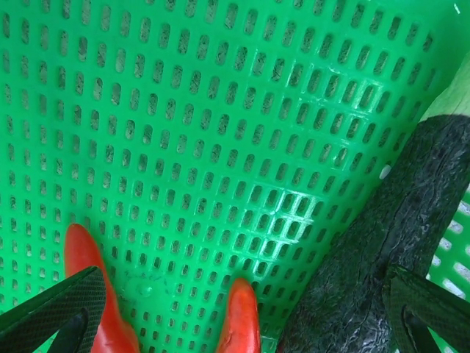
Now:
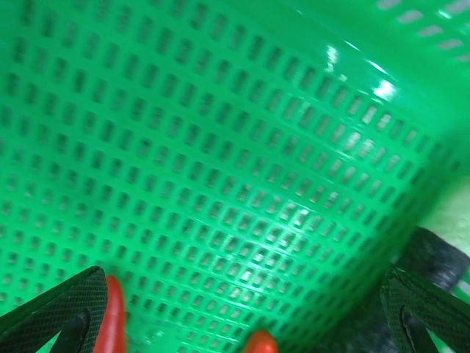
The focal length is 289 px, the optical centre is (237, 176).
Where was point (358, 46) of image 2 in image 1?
out of view
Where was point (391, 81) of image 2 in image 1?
out of view
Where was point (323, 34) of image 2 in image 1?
out of view
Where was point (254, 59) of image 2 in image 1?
out of view
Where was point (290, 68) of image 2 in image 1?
out of view
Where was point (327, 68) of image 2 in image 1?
out of view
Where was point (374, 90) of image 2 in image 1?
out of view
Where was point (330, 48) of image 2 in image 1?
out of view
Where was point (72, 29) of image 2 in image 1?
out of view
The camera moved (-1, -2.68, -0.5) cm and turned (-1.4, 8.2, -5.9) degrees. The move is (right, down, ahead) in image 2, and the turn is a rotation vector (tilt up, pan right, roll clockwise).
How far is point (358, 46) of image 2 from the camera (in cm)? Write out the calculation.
Match in image 1: out of view, so can't triangulate
Depth by eye ≈ 9.5 cm
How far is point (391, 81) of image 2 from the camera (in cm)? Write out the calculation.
Match in image 1: out of view, so can't triangulate
Depth by eye ≈ 10.0 cm
